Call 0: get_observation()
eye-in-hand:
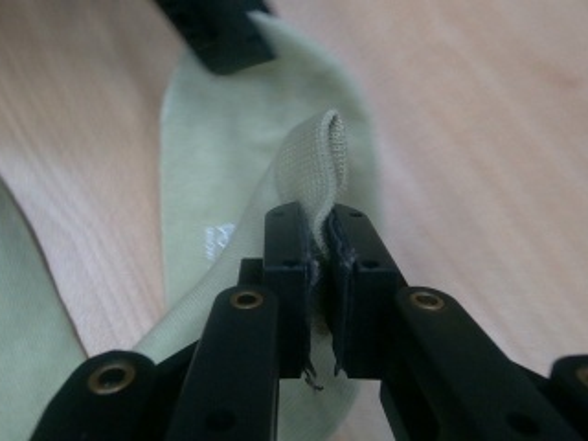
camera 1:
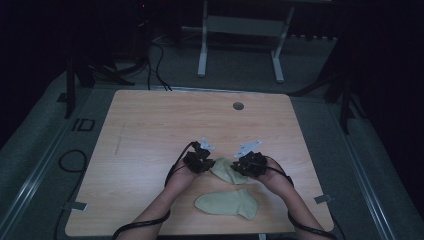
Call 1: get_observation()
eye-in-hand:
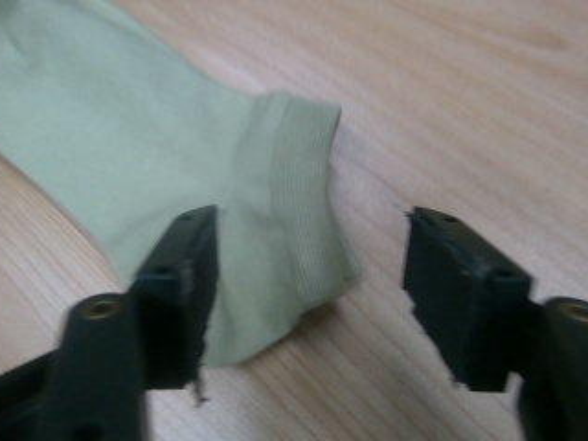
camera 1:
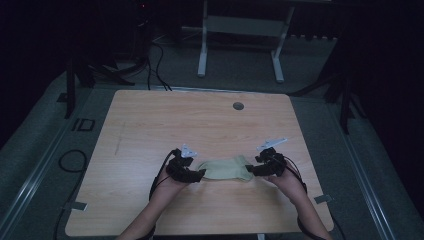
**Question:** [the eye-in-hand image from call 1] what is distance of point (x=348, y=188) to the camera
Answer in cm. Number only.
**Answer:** 15.0

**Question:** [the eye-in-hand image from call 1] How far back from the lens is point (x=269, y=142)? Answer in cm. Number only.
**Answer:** 12.1

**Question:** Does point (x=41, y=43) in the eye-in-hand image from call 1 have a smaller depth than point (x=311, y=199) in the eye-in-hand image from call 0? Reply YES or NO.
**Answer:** NO

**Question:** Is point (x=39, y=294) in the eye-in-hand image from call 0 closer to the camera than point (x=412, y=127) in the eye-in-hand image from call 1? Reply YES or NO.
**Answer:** YES

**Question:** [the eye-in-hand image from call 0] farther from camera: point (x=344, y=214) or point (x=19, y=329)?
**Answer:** point (x=19, y=329)

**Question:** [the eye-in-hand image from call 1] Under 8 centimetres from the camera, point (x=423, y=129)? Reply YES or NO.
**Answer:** NO

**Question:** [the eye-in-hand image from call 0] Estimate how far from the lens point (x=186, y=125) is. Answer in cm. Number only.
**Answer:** 14.2

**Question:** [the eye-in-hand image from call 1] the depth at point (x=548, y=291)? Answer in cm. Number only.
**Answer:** 13.8

